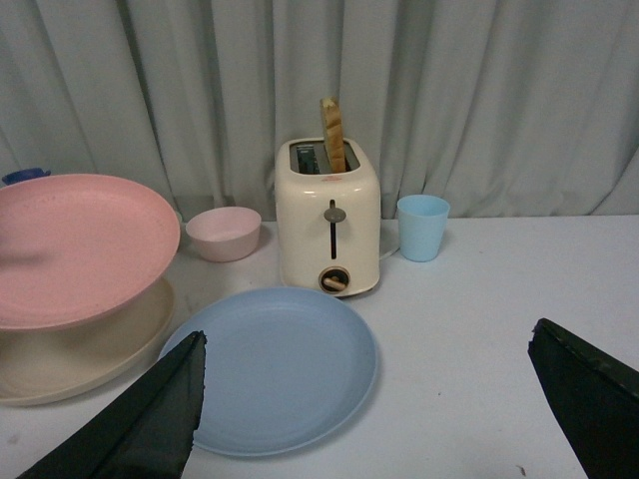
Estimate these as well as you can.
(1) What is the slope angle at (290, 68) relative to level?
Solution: 82 degrees.
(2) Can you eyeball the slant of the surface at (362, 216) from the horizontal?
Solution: 83 degrees.
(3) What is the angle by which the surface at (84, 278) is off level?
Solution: 15 degrees.
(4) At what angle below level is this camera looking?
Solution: 30 degrees.
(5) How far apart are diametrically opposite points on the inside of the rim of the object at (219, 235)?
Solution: 10.8 cm.
